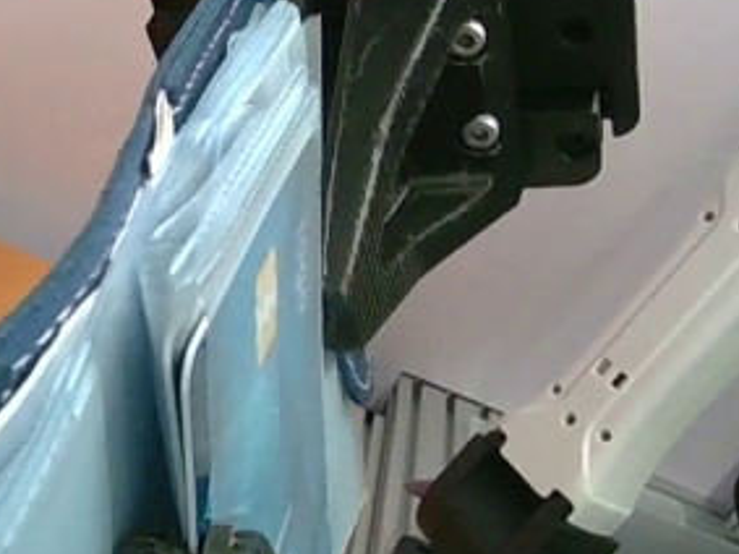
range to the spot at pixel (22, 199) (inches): 32.5
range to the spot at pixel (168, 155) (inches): 4.0
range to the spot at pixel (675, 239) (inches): 31.8
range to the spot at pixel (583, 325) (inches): 33.4
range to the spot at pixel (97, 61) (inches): 30.6
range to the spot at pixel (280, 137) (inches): 4.9
